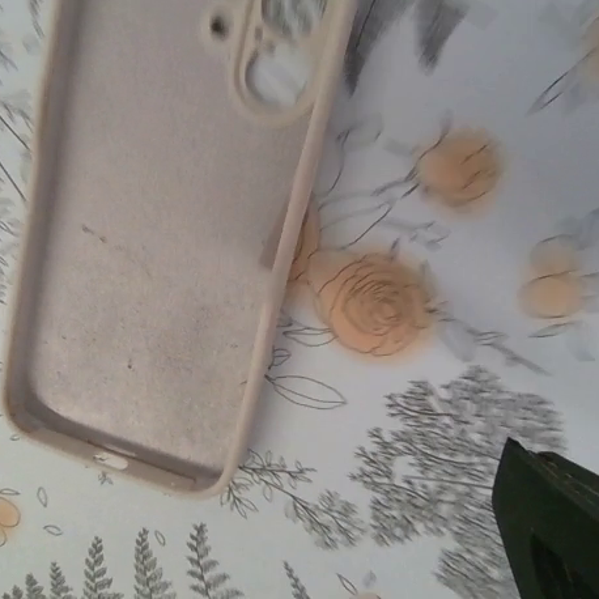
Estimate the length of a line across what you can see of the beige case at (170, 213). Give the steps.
True span: about 7.9 cm
Opposite edges: (30, 186), (297, 238)
Span in pixels = sqrt((297 - 30)^2 + (238 - 186)^2) = 272 px
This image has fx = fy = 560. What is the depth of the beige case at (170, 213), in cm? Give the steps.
Distance = focal length * true span / span in pixels = 560 * 7.9 / 272 = 16.3 cm
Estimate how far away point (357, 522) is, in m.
0.16
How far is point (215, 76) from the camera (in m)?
0.15
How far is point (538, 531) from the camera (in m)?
0.09
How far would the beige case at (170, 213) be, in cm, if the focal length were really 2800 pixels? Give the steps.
Distance = focal length * true span / span in pixels = 2800 * 7.9 / 272 = 81.3 cm
